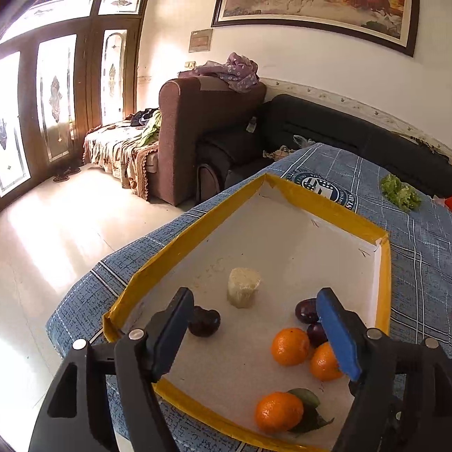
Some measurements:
**Suppose the orange seen at <278, 411> stays put and the brown armchair seen at <195, 105> gets nudged toward it. Seen from the camera, does the brown armchair seen at <195, 105> slide right or left?**
right

**Would shifting the orange seen at <278, 411> a little to the left in the picture bring it closer to the brown armchair seen at <195, 105> there?**
yes

